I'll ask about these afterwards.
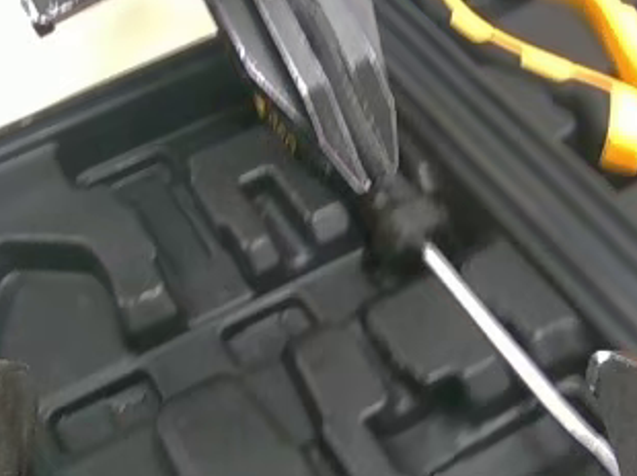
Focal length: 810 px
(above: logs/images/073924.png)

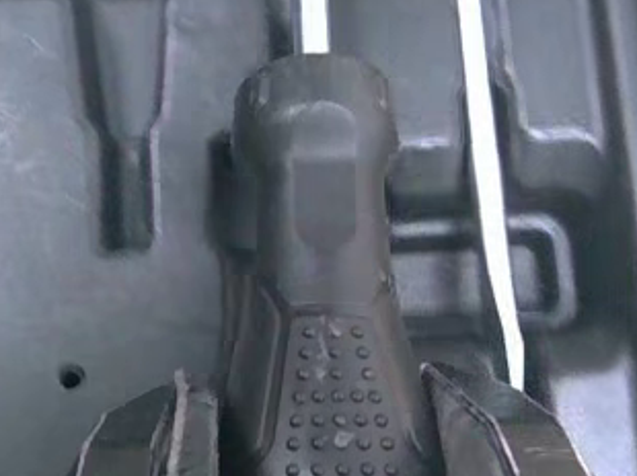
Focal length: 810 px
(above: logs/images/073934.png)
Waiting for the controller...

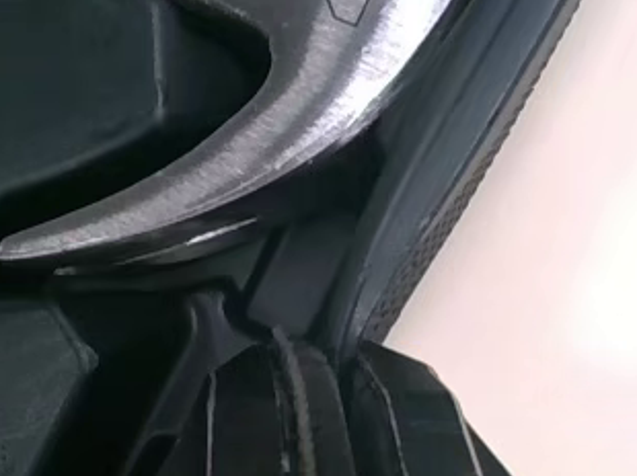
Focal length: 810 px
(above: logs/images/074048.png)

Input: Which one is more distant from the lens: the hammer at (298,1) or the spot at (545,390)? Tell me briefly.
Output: Looks like the spot at (545,390).
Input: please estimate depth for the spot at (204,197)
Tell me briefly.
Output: Close to 3.8 inches.
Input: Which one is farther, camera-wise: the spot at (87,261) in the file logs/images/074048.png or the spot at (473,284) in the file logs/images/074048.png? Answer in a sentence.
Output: The spot at (473,284) in the file logs/images/074048.png is more distant.
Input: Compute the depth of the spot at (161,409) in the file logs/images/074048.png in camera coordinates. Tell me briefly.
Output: Approximately 4.2 inches.
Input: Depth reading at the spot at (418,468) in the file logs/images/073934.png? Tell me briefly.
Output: 3.1 inches.
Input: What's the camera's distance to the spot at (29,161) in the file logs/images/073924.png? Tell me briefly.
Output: That's 9.1 inches.
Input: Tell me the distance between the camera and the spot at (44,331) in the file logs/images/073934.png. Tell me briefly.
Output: Depth: 4.3 inches.
